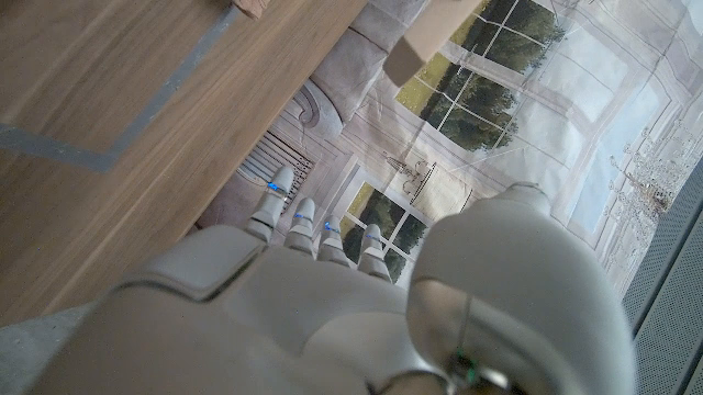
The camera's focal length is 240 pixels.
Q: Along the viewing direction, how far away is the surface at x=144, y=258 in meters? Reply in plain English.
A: Roughly 0.449 m from the viewpoint.
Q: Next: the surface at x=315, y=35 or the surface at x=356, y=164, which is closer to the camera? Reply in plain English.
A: The surface at x=315, y=35, I think.
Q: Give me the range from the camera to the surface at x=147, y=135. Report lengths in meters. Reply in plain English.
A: About 0.306 m.
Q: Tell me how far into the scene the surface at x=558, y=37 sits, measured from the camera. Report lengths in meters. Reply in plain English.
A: Roughly 0.546 m.
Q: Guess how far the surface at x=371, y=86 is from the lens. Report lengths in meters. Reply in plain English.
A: Roughly 0.589 m from the viewpoint.
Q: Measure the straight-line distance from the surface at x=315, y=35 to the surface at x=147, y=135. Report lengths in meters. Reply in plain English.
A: I'd say 0.349 m.
